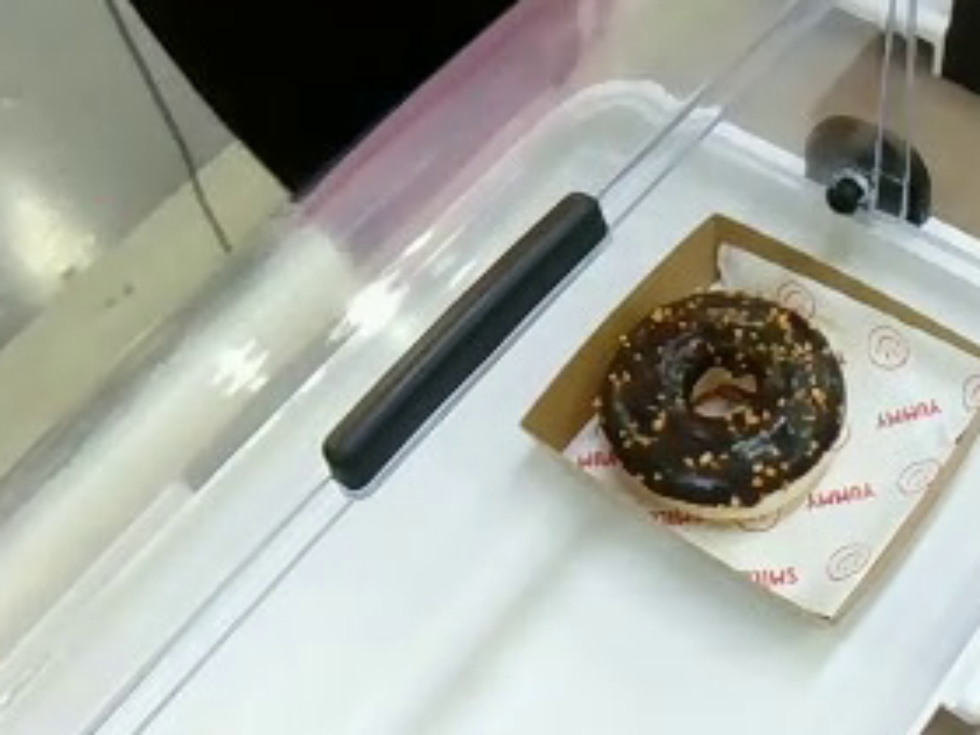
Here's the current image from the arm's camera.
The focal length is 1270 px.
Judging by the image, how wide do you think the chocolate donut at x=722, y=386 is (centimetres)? 9.0cm
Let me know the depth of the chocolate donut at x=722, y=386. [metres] 0.482m
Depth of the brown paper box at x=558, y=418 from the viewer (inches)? 19.0in
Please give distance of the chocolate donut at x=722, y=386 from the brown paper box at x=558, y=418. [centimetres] 6.4cm
